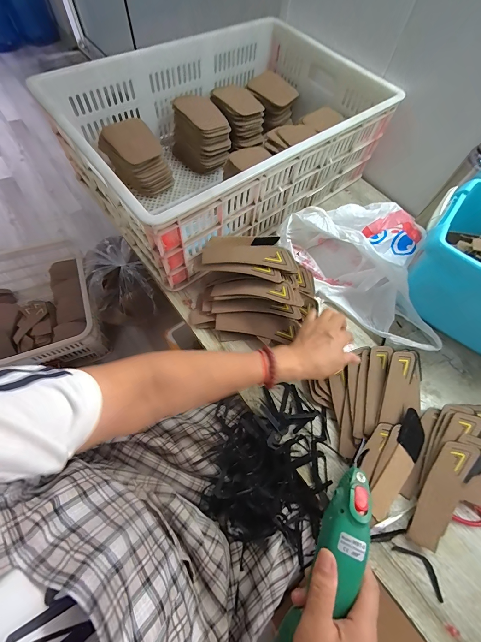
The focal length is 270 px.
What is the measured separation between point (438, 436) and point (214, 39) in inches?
37.19

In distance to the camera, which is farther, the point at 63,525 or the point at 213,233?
the point at 213,233

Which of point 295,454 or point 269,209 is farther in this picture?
point 269,209

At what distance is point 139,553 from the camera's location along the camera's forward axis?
0.682ft

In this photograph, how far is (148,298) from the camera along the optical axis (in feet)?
2.964

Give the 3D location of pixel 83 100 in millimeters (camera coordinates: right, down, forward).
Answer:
(-325, -456, 560)

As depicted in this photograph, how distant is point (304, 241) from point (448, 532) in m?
0.538

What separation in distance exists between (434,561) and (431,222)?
49.4cm

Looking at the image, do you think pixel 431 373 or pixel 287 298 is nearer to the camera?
pixel 287 298

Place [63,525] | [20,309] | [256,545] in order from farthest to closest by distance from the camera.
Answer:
[20,309], [256,545], [63,525]

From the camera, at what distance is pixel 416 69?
1.876 ft

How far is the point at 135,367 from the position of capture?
0.973ft

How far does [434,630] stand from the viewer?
0.340 meters

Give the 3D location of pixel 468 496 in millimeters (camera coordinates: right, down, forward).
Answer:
(325, 250, 386)

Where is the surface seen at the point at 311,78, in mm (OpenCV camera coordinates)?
(184, -631, 705)

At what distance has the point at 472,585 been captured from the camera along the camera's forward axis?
359mm

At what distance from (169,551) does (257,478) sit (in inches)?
7.81

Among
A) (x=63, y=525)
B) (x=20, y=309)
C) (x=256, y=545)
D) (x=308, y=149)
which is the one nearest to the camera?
(x=63, y=525)

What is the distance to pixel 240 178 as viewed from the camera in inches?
16.11

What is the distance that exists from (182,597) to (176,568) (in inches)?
0.77

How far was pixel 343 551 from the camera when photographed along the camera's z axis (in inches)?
10.01

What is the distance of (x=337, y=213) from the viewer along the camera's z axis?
530mm

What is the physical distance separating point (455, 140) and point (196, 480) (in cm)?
89.7
